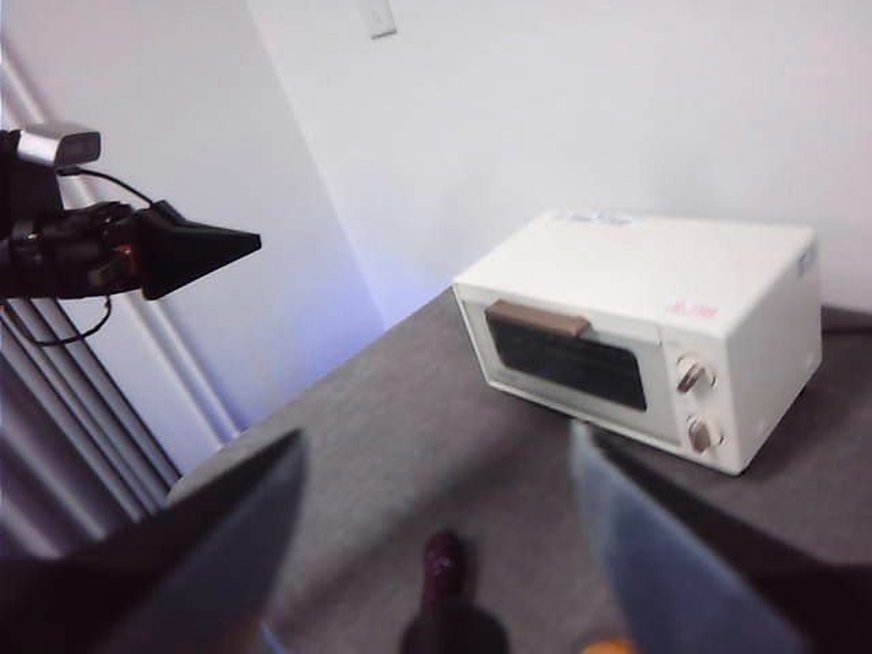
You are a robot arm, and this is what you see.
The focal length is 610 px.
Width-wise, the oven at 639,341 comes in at 27cm.
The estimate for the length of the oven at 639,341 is 42cm.
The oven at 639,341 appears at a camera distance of 60cm.
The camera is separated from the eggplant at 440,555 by 64cm.
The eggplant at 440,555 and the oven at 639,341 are 30cm apart.
